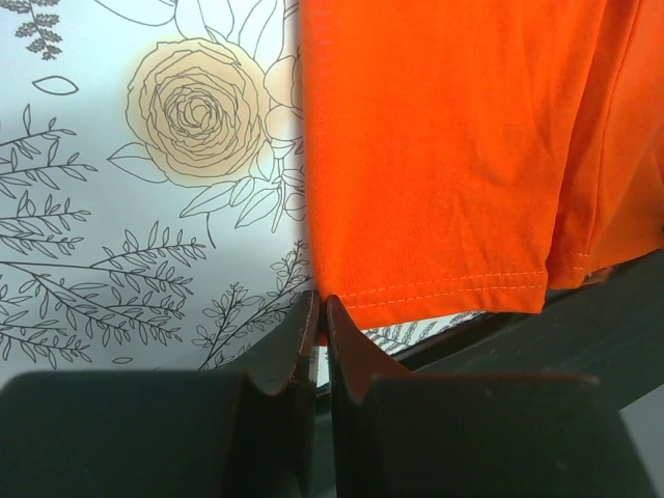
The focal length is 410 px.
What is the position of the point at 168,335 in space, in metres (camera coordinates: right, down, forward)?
(-0.052, 0.028, 0.136)

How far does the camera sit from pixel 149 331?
13.4cm

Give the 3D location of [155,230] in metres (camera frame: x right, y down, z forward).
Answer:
(-0.051, -0.007, 0.123)

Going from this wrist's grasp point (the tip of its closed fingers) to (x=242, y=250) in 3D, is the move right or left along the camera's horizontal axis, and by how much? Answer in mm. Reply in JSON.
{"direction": "left", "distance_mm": 26}

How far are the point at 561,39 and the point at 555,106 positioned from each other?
2.3 centimetres

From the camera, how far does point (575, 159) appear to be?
0.560 feet

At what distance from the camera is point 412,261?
15.8cm

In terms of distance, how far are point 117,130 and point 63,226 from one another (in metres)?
0.031

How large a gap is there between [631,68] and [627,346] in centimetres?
17.5

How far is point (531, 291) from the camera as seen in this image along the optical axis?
0.184 metres

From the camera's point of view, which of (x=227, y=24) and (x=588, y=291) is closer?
(x=227, y=24)

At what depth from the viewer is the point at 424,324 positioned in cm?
17.8

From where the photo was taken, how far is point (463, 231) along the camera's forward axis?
0.161m

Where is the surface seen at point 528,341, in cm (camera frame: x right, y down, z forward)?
(11.0, 4.8, 21.7)

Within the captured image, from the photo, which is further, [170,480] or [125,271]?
[125,271]

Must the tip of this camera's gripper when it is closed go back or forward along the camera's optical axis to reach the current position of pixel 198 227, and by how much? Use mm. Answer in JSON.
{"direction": "back", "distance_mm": 22}

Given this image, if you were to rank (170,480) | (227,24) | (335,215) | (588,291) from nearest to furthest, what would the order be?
(170,480)
(227,24)
(335,215)
(588,291)

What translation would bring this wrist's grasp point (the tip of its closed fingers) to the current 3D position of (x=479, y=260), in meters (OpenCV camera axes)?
(0.066, -0.015, 0.020)

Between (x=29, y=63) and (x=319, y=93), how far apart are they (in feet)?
0.244

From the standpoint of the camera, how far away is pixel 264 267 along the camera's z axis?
0.461ft

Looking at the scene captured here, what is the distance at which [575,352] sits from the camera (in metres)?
0.236

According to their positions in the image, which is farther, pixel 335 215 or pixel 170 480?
pixel 335 215

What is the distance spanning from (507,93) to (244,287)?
0.389 feet

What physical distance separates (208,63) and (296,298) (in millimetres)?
82

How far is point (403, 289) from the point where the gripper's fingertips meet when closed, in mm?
34

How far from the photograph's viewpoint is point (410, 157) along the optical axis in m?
0.143

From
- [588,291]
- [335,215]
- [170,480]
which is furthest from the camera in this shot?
[588,291]
